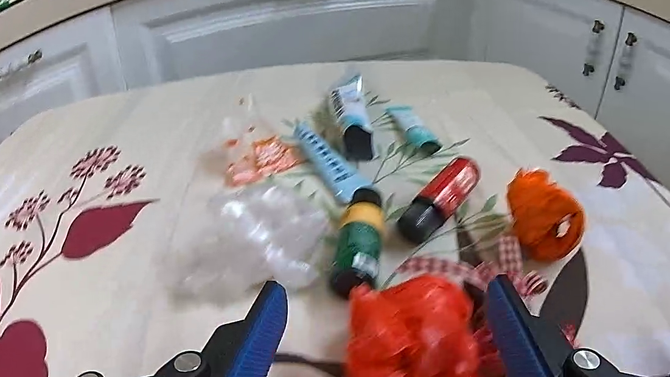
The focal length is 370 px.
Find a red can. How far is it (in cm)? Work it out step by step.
Location: (442, 192)
Edge pixels: (425, 187), (453, 214)
Size in the image = sqrt((453 - 425)**2 + (214 - 187)**2) = 39 px
True size ~ 2.3 cm
Distance = focal length * true size / size in the image = 370 * 2.3 / 39 = 21.8 cm
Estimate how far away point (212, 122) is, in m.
0.325
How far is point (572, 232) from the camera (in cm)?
18.3
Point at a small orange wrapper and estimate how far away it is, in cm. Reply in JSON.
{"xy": [262, 159], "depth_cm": 25.6}
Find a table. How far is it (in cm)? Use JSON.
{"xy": [95, 125], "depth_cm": 32.9}
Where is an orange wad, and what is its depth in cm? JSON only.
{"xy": [548, 217], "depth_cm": 18.8}
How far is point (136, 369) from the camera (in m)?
0.135
